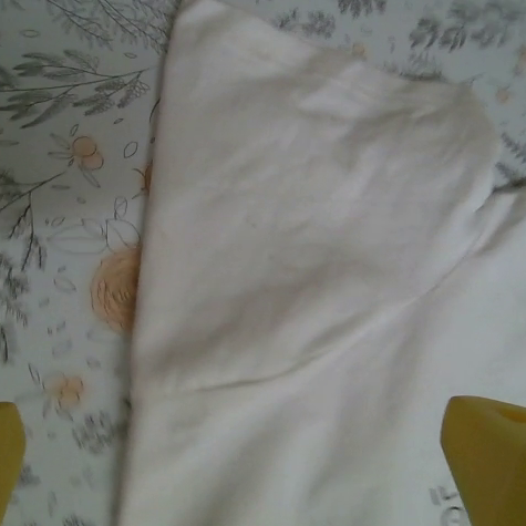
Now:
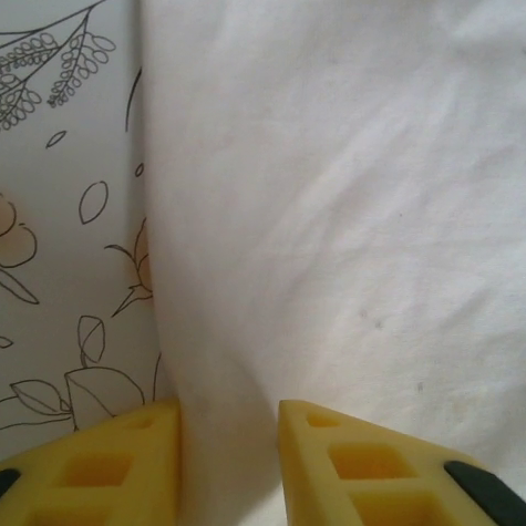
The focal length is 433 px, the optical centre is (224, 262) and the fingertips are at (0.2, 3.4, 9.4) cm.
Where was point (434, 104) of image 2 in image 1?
[288, 133]
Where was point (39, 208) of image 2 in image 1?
[106, 148]
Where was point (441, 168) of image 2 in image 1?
[290, 161]
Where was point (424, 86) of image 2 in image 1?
[283, 125]
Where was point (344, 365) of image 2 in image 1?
[236, 240]
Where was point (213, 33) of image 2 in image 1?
[192, 88]
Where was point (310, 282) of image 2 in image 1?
[223, 201]
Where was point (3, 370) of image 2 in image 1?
[79, 212]
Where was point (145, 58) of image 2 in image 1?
[162, 94]
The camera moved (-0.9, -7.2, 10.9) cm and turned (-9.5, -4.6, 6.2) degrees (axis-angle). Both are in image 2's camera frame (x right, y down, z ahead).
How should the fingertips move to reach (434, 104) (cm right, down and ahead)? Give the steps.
Same point in image 1: (288, 133)
Lens distortion: small
Corrected for the turn = (288, 133) rotated by (9.5, 4.6, -6.2) degrees = (310, 39)
Disparity in x = 310 - 434 = -124 px
Pixels from centre = 310 - 224 = 86 px
Depth = (focal length × move right - pixels from centre × move ahead) / disparity = (433 × (-0.9) - 86 × 10.9) / (-124) = (-389.7 - 937.4) / (-124) = -1327.1 / (-124) = 10.7 cm
Right of the camera = (x - centre x) × depth / focal length = (434 - 224) × 10.7 / 433 = 5.2 cm
Down from the camera = (y - centre y) × depth / focal length = (104 - 262) × 10.7 / 433 = -3.9 cm
From the fingertips = (right, down, depth) - fingertips = (5.2, -3.9, 10.7) - (0.2, 3.4, 9.4) = (5.0, -7.3, 1.3) cm
Between the fingers? no
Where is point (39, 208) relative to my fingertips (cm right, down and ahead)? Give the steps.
Same point in image 1: (106, 148)
Lens distortion: small
Corrected for the turn = (106, 148) rotated by (9.5, 4.6, -6.2) degrees = (121, 83)
Disparity in y = 83 - 208 = -125 px
Pixels from centre = 83 - 262 = -179 px
Depth = (focal length × move down - pixels from centre × move ahead) / disparity = (433 × (-7.2) - (-179) × 10.9) / (-125) = (-3117.6 - (-1951.1)) / (-125) = -1166.5 / (-125) = 9.3 cm
Right of the camera = (x - centre x) × depth / focal length = (39 - 224) × 9.3 / 433 = -4.0 cm
Down from the camera = (y - centre y) × depth / focal length = (208 - 262) × 9.3 / 433 = -1.2 cm
From the fingertips = (right, down, depth) - fingertips = (-4.0, -1.2, 9.3) - (0.2, 3.4, 9.4) = (-4.2, -4.6, -0.1) cm
Between the fingers? no
